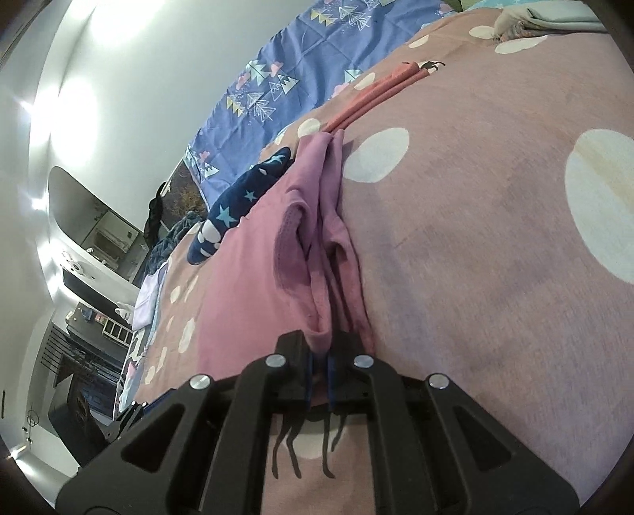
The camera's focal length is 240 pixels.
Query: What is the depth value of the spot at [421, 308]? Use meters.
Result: 0.102 m
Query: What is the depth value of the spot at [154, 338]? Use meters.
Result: 0.674 m
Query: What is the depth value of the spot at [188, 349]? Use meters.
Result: 0.320 m
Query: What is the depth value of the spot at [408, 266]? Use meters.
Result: 0.117 m
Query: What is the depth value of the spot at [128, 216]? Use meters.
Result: 1.646 m
